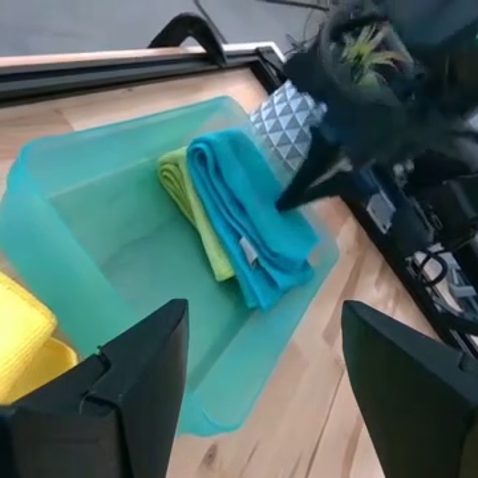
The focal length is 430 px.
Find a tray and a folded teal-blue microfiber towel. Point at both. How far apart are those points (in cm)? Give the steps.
Tray: at (110, 219), depth ≈ 31.7 cm
Folded teal-blue microfiber towel: at (250, 214), depth ≈ 36.3 cm
Offset in the image plane ≈ 10.5 cm
Depth offset = 36.3 - 31.7 = 4.6 cm
Straight-line distance = √(offset in the image plane² + depth offset²) = √(10.5² + 4.6²) = 11.5 cm
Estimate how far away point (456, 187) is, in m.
0.613
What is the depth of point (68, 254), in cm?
22.0
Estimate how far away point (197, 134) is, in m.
0.438
